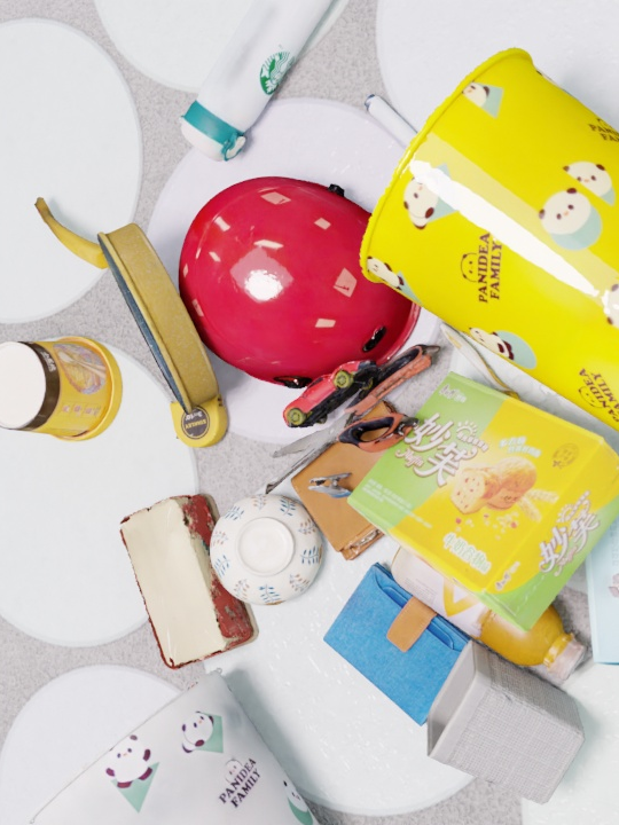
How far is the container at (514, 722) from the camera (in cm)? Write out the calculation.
Edges: (440, 689), (571, 763)
Real size ≈ 13.4 cm
Size in pixels = √((571 − 440)² + (763 − 689)²) = 150 px
Focal length ≈ 1050 px
Depth = focal length × real size ÷ size in pixels = 1050 × 13.4 ÷ 150 = 93.8 cm
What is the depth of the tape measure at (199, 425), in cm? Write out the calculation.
Edges: (172, 421), (228, 421)
Real size ≈ 5.9 cm
Size in pixels = 228 − 172 = 56 px
Depth = focal length × real size ÷ size in pixels = 1050 × 5.9 ÷ 56 = 110.6 cm
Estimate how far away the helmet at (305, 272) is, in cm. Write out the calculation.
Edges: (186, 309), (418, 309)
Real size ≈ 22.4 cm
Size in pixels = 418 − 186 = 232 px
Depth = focal length × real size ÷ size in pixels = 1050 × 22.4 ÷ 232 = 101.4 cm
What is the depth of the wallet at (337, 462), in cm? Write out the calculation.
Edges: (297, 496), (396, 410)
Real size ≈ 12.8 cm
Size in pixels = √((396 − 297)² + (496 − 410)²) = 131 px
Depth = focal length × real size ÷ size in pixels = 1050 × 12.8 ÷ 131 = 102.6 cm
